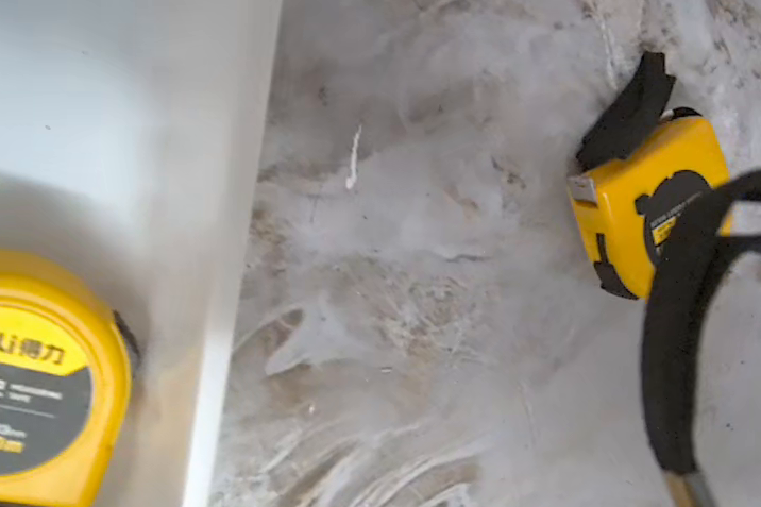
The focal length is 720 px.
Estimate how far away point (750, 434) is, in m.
0.359
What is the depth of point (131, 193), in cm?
19.0
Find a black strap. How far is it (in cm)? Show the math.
Position in the image: (635, 111)
Opposite edges: (594, 167), (665, 68)
Apparent size = √((665 - 594)² + (167 - 68)²) = 122 px
Real size ≈ 4.1 cm
Distance = focal length × real size / apparent size = 720 × 4.1 / 122 = 24.2 cm
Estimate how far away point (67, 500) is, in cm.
18.1
